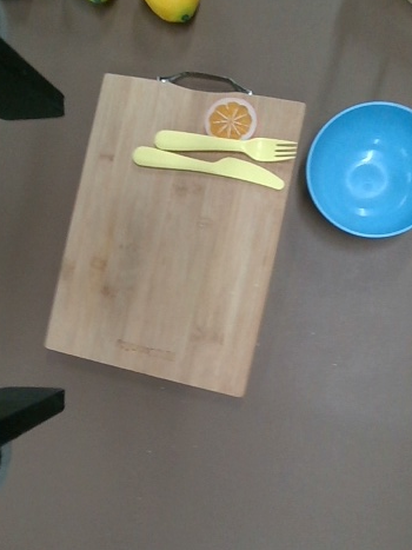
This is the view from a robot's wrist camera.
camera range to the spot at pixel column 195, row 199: 51.7 cm.
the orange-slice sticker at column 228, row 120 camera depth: 51.0 cm.
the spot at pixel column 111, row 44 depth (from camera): 55.3 cm.
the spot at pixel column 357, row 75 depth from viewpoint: 50.2 cm.
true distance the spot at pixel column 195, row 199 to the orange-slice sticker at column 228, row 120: 9.5 cm.
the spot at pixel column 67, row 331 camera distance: 53.6 cm.
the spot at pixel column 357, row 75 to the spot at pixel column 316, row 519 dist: 49.3 cm.
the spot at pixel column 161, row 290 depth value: 51.9 cm.
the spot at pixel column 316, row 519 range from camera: 48.9 cm.
